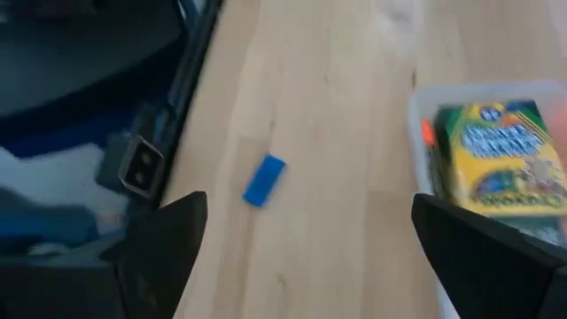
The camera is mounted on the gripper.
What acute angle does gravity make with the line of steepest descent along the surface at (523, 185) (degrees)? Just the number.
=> 85
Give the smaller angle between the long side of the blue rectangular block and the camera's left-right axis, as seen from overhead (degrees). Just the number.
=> 64
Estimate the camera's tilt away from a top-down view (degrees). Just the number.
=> 25
